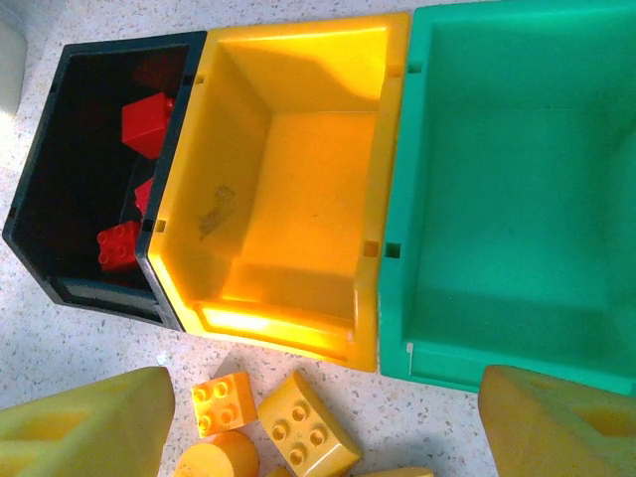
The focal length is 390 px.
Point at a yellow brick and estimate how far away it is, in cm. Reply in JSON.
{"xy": [319, 449], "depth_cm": 21.5}
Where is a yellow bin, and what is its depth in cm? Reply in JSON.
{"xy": [265, 242], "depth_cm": 27.0}
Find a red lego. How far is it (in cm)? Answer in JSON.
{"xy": [146, 116], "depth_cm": 29.3}
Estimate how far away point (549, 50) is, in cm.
18.8
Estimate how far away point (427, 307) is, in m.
0.227
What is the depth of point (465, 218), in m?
0.233
